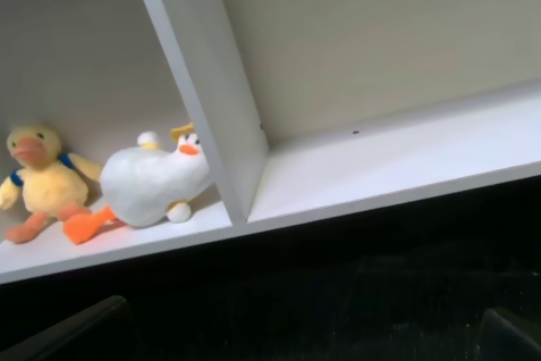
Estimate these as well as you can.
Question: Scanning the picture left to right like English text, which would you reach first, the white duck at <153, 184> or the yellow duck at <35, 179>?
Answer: the yellow duck

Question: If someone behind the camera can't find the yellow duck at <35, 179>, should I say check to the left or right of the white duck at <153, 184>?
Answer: left

